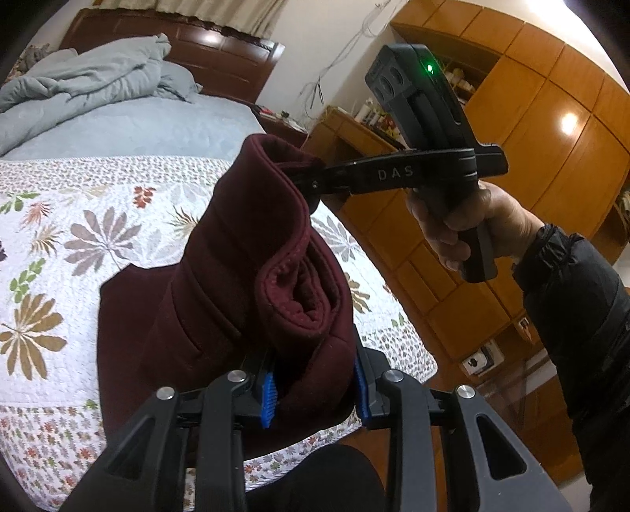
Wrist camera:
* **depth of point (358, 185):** 15.4 centimetres
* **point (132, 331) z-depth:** 24.2 centimetres
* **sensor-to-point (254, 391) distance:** 7.5 centimetres
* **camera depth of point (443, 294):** 142.5 centimetres
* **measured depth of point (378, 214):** 176.2 centimetres
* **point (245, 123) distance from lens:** 115.8 centimetres
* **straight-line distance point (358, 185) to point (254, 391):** 13.6 centimetres
